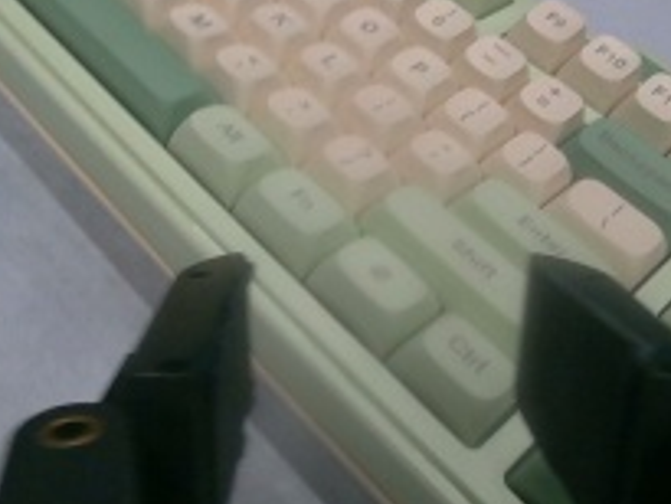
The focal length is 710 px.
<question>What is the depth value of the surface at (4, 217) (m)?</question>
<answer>0.17 meters</answer>
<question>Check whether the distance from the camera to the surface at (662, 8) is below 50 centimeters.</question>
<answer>yes</answer>
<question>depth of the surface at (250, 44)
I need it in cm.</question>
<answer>19 centimeters</answer>
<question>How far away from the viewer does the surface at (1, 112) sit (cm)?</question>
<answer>19 centimeters</answer>
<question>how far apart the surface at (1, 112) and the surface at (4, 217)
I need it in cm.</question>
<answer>4 centimeters</answer>
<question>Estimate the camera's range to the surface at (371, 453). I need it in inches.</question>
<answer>5 inches</answer>
